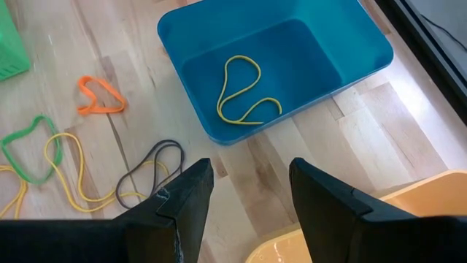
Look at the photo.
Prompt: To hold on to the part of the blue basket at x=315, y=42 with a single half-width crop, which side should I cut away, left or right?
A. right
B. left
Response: B.

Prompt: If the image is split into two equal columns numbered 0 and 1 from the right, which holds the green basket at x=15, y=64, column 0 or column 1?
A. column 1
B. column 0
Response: A.

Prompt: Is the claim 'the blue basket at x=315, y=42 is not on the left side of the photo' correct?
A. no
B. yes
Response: B.

